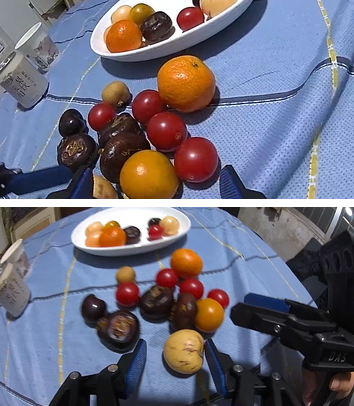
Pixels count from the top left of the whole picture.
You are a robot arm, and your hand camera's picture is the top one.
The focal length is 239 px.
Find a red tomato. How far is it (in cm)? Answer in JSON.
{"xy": [196, 159], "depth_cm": 14.5}
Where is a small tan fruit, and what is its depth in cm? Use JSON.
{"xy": [115, 92], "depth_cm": 23.6}
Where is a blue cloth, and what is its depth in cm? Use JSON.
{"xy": [349, 115], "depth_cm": 12.5}
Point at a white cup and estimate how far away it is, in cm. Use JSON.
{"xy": [38, 48], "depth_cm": 40.7}
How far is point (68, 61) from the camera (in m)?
0.415
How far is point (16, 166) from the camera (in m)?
0.287
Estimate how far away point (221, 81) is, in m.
0.207
